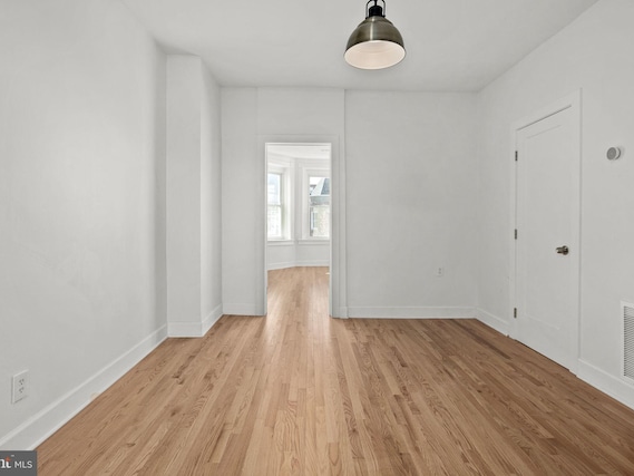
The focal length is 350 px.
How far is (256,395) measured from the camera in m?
2.43

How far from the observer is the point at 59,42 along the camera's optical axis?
81.4 inches

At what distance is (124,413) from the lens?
2.20 m

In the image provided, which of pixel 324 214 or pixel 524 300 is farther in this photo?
pixel 324 214

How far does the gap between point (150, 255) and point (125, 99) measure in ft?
4.49

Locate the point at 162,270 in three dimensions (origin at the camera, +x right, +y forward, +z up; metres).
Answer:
(-1.56, 3.55, -0.33)

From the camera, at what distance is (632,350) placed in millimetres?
2360

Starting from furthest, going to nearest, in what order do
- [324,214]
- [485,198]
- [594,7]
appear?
1. [324,214]
2. [485,198]
3. [594,7]

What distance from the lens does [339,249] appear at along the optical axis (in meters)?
4.49

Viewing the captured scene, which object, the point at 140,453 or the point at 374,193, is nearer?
the point at 140,453

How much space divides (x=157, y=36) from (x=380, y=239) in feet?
10.6

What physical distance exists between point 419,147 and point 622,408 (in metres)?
3.25

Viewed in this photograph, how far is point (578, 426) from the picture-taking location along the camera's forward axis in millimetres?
2076

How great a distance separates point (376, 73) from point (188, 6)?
2.06m

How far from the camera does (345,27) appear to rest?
3.06 meters

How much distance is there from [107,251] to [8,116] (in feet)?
3.72

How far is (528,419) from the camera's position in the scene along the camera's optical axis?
84.1 inches

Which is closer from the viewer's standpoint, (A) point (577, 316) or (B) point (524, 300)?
(A) point (577, 316)

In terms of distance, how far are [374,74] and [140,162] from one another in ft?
8.76

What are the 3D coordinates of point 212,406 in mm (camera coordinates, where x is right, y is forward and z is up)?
(-678, 2279, -1090)

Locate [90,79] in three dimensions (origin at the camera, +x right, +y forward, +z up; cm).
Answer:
(-153, 237, 107)

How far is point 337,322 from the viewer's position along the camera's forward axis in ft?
14.1

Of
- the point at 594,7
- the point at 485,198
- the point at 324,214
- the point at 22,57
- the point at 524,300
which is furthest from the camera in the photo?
the point at 324,214
